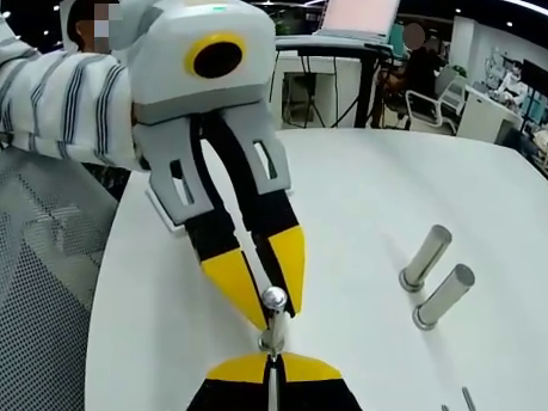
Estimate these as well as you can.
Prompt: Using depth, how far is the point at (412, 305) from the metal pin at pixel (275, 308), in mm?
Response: 141

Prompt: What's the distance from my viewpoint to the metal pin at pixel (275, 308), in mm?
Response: 120

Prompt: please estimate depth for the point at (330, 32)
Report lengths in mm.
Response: 567

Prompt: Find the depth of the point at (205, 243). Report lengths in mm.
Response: 118

